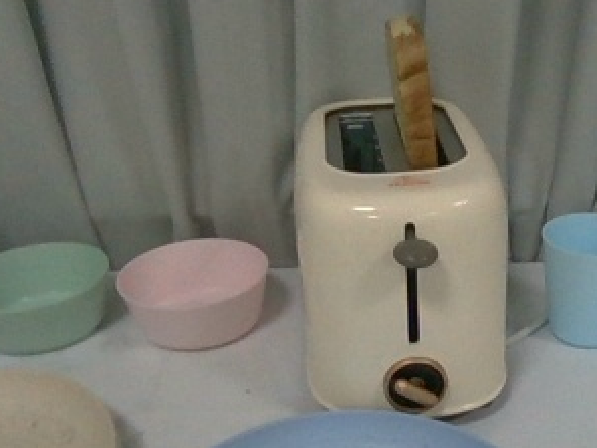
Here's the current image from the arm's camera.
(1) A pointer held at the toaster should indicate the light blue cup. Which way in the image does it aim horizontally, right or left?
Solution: Right
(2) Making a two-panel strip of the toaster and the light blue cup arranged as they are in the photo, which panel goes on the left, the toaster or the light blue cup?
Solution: The toaster
